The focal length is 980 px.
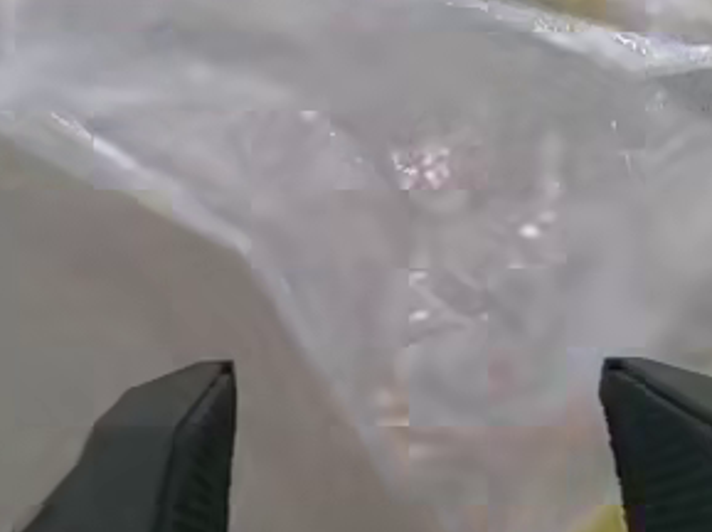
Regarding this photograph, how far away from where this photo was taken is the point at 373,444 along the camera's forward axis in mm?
113

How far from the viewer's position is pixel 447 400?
0.419ft

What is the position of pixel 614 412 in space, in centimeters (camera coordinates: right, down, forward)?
(2.5, 1.5, 9.6)

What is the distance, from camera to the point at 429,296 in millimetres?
141

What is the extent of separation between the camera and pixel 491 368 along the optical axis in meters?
0.134

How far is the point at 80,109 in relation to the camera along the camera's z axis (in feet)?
0.525

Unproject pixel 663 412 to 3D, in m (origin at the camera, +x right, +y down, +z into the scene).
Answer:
(0.027, 0.013, 0.086)

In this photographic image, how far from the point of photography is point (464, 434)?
12.3 centimetres

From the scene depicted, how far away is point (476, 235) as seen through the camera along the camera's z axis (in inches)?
5.98

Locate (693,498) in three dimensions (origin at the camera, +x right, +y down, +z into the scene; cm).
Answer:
(2.8, 1.9, 7.9)

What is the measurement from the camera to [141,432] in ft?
0.255

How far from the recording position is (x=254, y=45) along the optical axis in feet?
0.573
